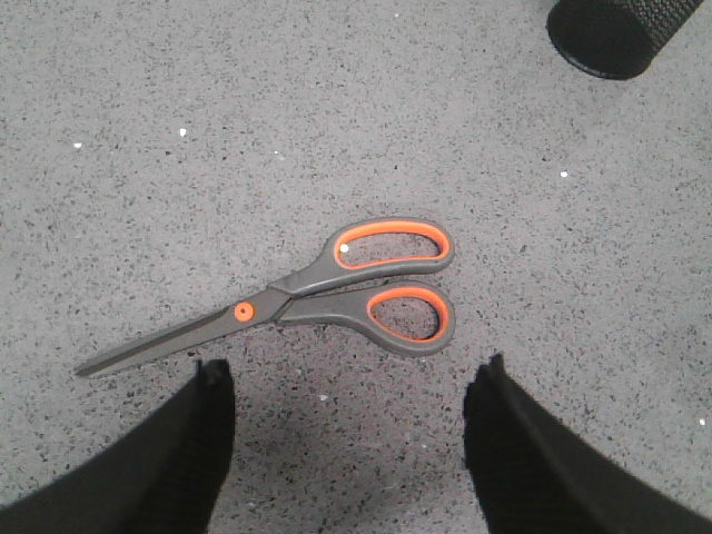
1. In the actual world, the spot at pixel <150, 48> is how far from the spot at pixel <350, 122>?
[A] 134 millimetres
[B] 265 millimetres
[A] 134 millimetres
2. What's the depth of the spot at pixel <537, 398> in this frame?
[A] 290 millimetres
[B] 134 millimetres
[A] 290 millimetres
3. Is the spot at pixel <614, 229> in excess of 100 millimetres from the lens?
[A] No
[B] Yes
[B] Yes
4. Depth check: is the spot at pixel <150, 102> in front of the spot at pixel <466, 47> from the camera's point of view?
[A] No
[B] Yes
[B] Yes
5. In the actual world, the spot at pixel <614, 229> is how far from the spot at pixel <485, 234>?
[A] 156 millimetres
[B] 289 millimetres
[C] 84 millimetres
[C] 84 millimetres
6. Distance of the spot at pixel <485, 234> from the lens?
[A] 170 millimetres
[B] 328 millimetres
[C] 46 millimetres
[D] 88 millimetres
[B] 328 millimetres
